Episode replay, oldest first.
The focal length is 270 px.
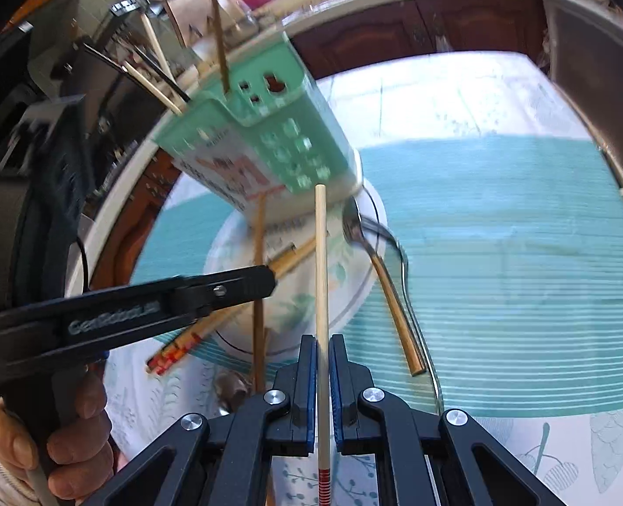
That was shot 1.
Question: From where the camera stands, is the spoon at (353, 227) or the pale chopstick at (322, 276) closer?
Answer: The pale chopstick.

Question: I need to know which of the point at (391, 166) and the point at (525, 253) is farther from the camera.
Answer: The point at (391, 166).

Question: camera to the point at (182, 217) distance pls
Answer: About 43.9 cm.

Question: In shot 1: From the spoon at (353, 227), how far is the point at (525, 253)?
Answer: About 14.4 cm.

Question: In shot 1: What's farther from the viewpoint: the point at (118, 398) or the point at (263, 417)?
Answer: The point at (118, 398).

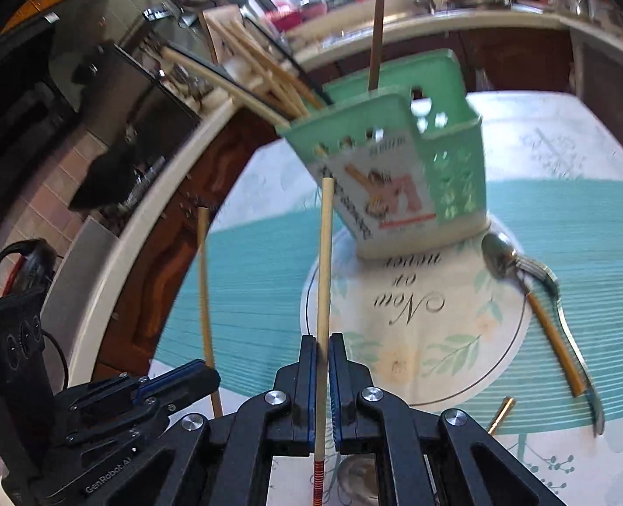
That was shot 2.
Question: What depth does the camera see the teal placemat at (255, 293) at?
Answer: About 31.8 cm.

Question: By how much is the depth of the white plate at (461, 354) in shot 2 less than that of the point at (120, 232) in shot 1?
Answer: 41.7 cm.

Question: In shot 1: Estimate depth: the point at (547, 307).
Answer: About 12.2 cm.

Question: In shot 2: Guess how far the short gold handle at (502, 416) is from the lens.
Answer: About 12.3 cm.

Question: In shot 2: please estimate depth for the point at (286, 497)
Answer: About 15.5 cm.

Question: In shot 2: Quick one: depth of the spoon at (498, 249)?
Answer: About 19.1 cm.

